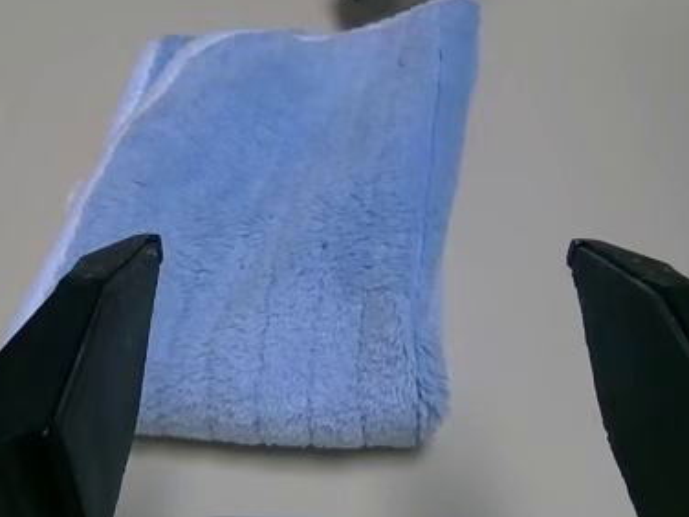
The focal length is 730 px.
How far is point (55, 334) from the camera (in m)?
0.088
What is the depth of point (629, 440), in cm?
9.6
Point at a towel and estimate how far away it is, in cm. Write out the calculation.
Pixel: (286, 158)
Opposite edges: (73, 197), (446, 228)
Size in the image = √((446 − 73)² + (228 − 197)²) = 374 px
Physical size ≈ 13.8 cm
Distance from the camera = focal length × physical size ÷ size in the image = 730 × 13.8 ÷ 374 = 26.9 cm
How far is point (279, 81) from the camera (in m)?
0.308
